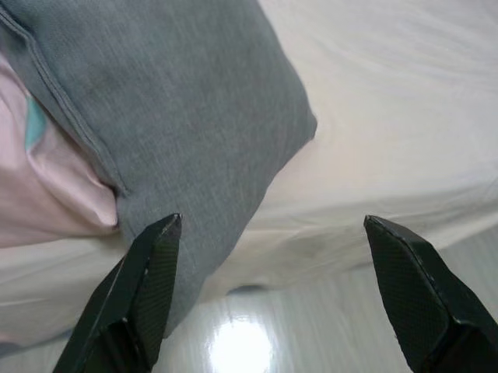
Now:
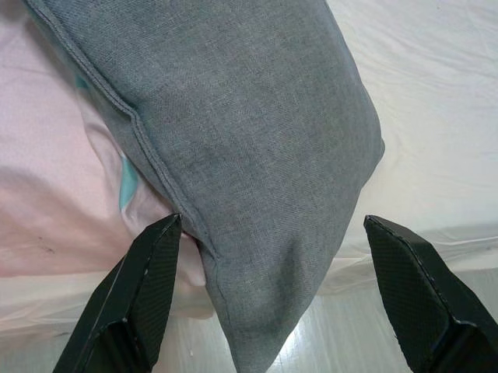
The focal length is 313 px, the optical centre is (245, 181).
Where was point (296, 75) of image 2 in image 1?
[202, 18]
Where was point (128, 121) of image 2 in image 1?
[24, 46]
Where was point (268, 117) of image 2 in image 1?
[170, 48]
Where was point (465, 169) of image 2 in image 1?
[395, 149]
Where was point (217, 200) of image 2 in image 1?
[119, 126]
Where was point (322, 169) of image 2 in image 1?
[233, 109]
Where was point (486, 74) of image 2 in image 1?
[411, 71]
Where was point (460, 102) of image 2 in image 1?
[389, 93]
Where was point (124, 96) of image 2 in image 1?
[15, 14]
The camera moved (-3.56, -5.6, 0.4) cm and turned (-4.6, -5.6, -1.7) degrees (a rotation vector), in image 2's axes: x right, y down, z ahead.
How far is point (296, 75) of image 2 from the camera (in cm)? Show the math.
Same point in image 1: (202, 18)
Lens distortion: small
Without the rotation = (202, 18) rotated by (4.6, 5.6, 1.7) degrees = (237, -15)
Shift in y = -15 - 75 = -90 px
Pixels from centre = -15 - 181 = -196 px
Depth = (focal length * move down - pixels from centre * move ahead) / shift = (313 * (-5.6) - (-196) * 0.4) / (-90) = (-1752.8 - (-78.4)) / (-90) = -1674.4 / (-90) = 18.6 cm
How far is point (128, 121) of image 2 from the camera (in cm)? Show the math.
Same point in image 1: (24, 46)
Lens distortion: small
Without the rotation = (24, 46) rotated by (4.6, 5.6, 1.7) degrees = (64, 19)
Shift in y = 19 - 121 = -102 px
Pixels from centre = 19 - 181 = -162 px
Depth = (focal length * move down - pixels from centre * move ahead) / shift = (313 * (-5.6) - (-162) * 0.4) / (-102) = (-1752.8 - (-64.8)) / (-102) = -1688 / (-102) = 16.5 cm
